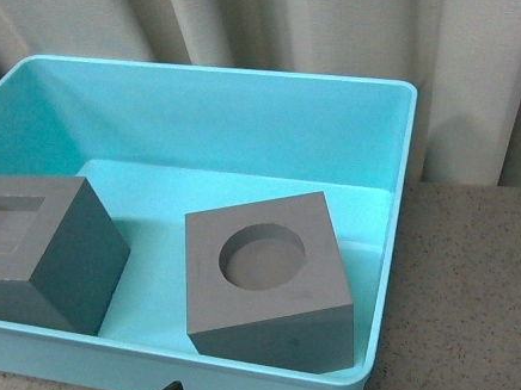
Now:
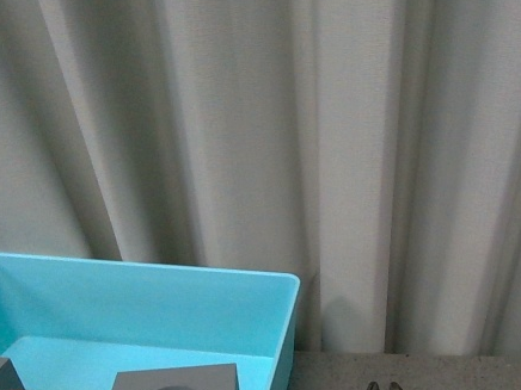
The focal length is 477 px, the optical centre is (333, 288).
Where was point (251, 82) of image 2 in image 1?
out of view
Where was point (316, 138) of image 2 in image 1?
out of view
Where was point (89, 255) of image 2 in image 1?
[152, 59]
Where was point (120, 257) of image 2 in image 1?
[189, 60]
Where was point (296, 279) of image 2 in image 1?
[412, 89]
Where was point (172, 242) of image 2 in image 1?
[249, 39]
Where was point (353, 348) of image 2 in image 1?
[464, 179]
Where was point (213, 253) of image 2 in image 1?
[302, 54]
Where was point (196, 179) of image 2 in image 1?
out of view
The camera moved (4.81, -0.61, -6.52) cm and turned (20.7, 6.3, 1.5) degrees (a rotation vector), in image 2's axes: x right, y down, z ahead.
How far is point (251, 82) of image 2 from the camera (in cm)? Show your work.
In image 1: out of view, so can't triangulate
Estimated depth ≈ 37.8 cm
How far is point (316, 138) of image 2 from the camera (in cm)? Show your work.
In image 1: out of view, so can't triangulate
Estimated depth ≈ 40.9 cm
